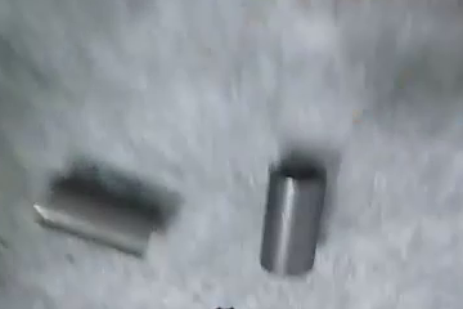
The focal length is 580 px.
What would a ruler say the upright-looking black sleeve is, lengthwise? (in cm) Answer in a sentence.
The longest measurement of the upright-looking black sleeve is around 4.0 cm.

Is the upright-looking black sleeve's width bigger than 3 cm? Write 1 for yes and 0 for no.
0

